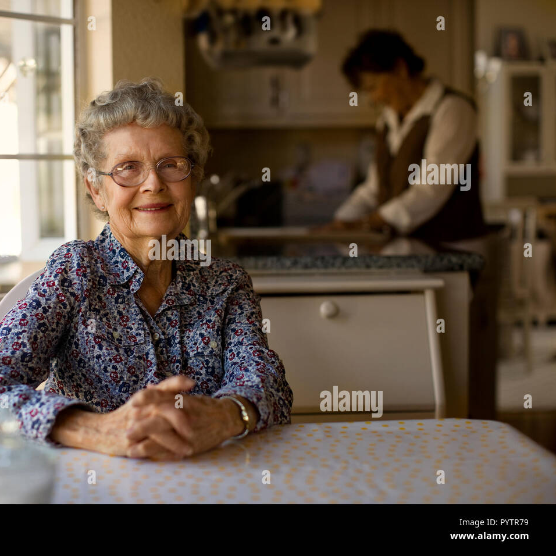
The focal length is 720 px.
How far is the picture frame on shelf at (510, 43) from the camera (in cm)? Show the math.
Endpoints: (493, 45), (529, 45)
Actual size: about 31.4 cm
Apparent size = 529 - 493 = 36 px
Distance = focal length * actual size / apparent size = 720 * 31.4 / 36 = 628.0 cm
